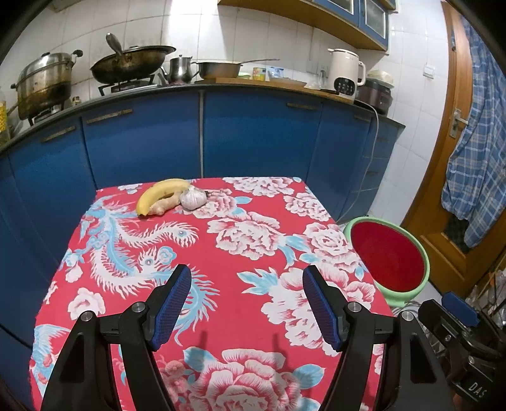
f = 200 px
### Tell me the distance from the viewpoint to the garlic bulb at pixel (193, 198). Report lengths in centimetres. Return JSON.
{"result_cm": 36.6}

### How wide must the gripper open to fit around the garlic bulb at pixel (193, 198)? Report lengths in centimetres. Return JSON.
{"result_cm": 5.4}

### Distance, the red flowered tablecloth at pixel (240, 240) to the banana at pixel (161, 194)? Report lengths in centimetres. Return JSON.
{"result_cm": 20.4}

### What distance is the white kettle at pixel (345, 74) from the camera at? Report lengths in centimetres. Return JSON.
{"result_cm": 68.3}

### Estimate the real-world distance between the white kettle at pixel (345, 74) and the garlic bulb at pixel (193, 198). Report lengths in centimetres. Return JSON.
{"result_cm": 93.6}

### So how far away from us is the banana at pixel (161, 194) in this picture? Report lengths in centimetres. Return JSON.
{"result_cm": 38.9}

